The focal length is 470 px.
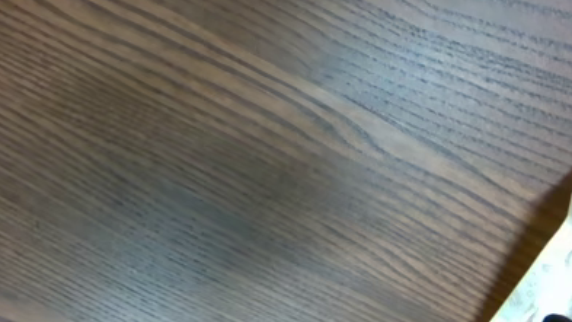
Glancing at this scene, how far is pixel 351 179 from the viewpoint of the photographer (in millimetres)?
216

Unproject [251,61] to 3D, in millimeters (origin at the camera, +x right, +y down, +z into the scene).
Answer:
(-15, -42, 204)

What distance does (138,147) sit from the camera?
211 millimetres

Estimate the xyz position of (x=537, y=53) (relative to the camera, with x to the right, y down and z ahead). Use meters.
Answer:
(0.105, -0.045, 0.206)

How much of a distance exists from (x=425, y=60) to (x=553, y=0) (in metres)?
0.06

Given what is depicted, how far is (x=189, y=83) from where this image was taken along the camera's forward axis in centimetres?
20.5

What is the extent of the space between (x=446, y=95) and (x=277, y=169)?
8.0 centimetres

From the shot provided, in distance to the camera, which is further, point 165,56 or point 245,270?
point 245,270

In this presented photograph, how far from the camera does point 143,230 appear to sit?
0.22 m

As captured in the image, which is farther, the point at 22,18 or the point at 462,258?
the point at 462,258

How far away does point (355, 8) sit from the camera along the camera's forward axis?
201mm

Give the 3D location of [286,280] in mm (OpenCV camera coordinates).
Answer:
(0, 57, 226)

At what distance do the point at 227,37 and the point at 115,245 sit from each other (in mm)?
111

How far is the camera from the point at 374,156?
0.703ft

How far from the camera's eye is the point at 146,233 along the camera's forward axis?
220 mm

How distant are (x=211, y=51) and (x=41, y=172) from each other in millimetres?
98

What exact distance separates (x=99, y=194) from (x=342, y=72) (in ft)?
0.41

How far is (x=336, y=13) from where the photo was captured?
0.20 meters

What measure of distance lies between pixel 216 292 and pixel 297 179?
6.9 centimetres

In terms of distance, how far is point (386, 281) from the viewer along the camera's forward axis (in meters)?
0.23
